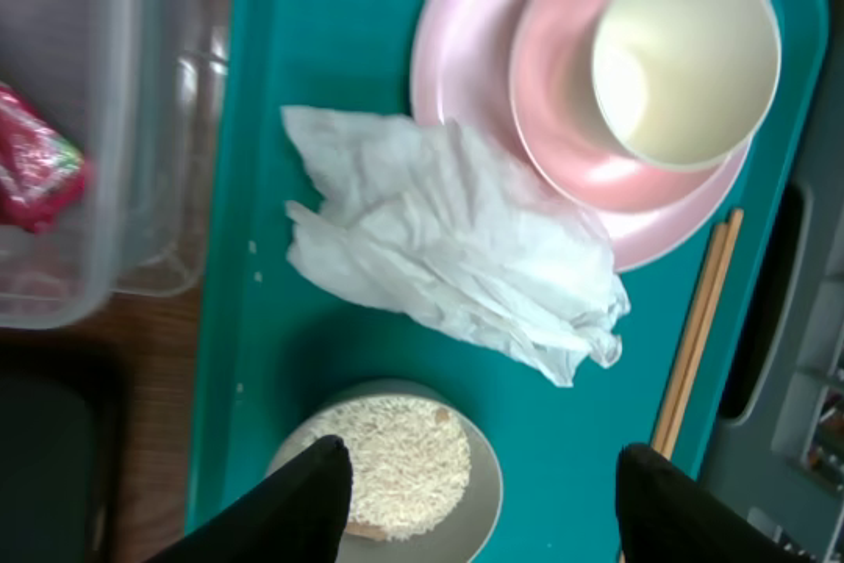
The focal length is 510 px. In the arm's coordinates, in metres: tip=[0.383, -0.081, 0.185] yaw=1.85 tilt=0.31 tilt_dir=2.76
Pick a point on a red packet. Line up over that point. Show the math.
Red packet: at (35, 164)
Spot straight below the gripper: (420, 281)
Gap right in the image: about -0.161 m
Gap up in the image: about 0.055 m
Image right, in the arm's axes = (cos(yaw), sin(yaw)) = (cos(1.85), sin(1.85)) = (-0.276, 0.961)
Image up, in the arm's axes = (-sin(yaw), cos(yaw)) = (-0.961, -0.276)
Move = gap right * image right + gap up * image up = -0.161 * (-0.276, 0.961) + 0.055 * (-0.961, -0.276) = (-0.008, -0.170) m
Target = tip + move = (0.383, -0.081) + (-0.008, -0.170) = (0.375, -0.251) m
Distance to move = sqrt((-0.008)^2 + (-0.170)^2) = 0.170 m
Lined up before the move (within 0.02 m)? 0.170 >= 0.02, so no
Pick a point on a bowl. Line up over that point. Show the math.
Bowl: at (455, 540)
Spot straight below the gripper: (420, 281)
Gap right in the image: about 0.018 m
Gap up in the image: about -0.155 m
Image right, in the arm's axes = (cos(yaw), sin(yaw)) = (cos(1.85), sin(1.85)) = (-0.276, 0.961)
Image up, in the arm's axes = (-sin(yaw), cos(yaw)) = (-0.961, -0.276)
Move = gap right * image right + gap up * image up = 0.018 * (-0.276, 0.961) + (-0.155) * (-0.961, -0.276) = (0.144, 0.060) m
Target = tip + move = (0.383, -0.081) + (0.144, 0.060) = (0.527, -0.021) m
Distance to move = sqrt(0.144^2 + 0.060^2) = 0.156 m
Lined up before the move (within 0.02 m)? 0.156 >= 0.02, so no
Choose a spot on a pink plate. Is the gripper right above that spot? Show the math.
Pink plate: at (464, 25)
Spot straight below the gripper: (420, 281)
Gap right in the image: about 0.025 m
Gap up in the image: about 0.125 m
Image right, in the arm's axes = (cos(yaw), sin(yaw)) = (cos(1.85), sin(1.85)) = (-0.276, 0.961)
Image up, in the arm's axes = (-sin(yaw), cos(yaw)) = (-0.961, -0.276)
Move = gap right * image right + gap up * image up = 0.025 * (-0.276, 0.961) + 0.125 * (-0.961, -0.276) = (-0.127, -0.010) m
Target = tip + move = (0.383, -0.081) + (-0.127, -0.010) = (0.256, -0.091) m
Distance to move = sqrt((-0.127)^2 + (-0.010)^2) = 0.127 m
Lined up (within 0.02 m)? 0.127 >= 0.02, so no
